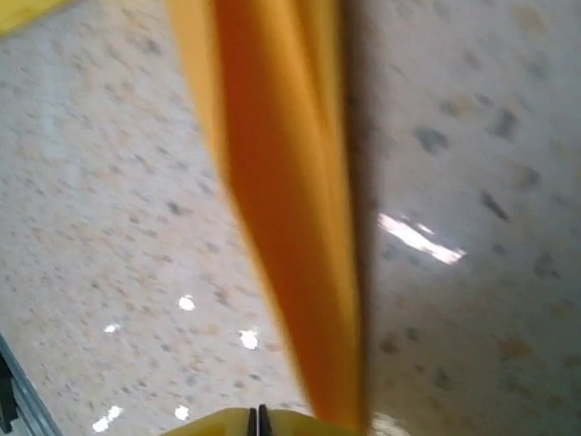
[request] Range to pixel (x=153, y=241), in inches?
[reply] That's 5.4 inches.
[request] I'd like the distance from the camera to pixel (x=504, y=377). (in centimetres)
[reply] Looks like 7.2 centimetres.
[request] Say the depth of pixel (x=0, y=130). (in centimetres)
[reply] About 21.4 centimetres.
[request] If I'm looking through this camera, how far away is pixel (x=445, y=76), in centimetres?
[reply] The depth is 6.8 centimetres.
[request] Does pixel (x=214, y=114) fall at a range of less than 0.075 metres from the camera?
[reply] Nope
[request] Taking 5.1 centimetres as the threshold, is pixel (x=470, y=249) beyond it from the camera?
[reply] Yep
